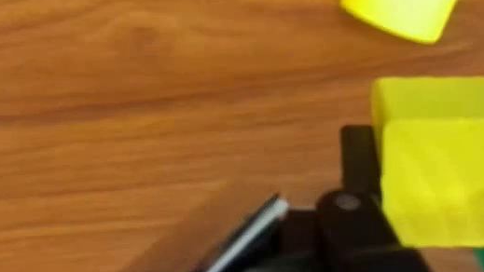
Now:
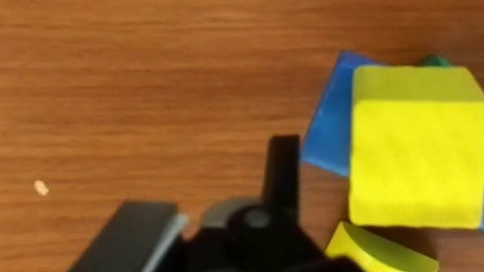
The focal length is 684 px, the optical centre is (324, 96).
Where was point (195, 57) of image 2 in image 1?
out of view
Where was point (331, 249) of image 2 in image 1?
out of view
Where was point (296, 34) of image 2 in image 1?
out of view
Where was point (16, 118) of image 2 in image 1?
out of view
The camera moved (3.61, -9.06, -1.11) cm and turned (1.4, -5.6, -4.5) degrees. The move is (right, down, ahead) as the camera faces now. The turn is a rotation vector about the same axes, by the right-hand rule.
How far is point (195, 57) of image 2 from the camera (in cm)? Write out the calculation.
In image 1: out of view, so can't triangulate
Estimated depth: about 21.5 cm
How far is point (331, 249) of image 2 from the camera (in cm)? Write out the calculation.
In image 1: out of view, so can't triangulate
Estimated depth: about 22.4 cm
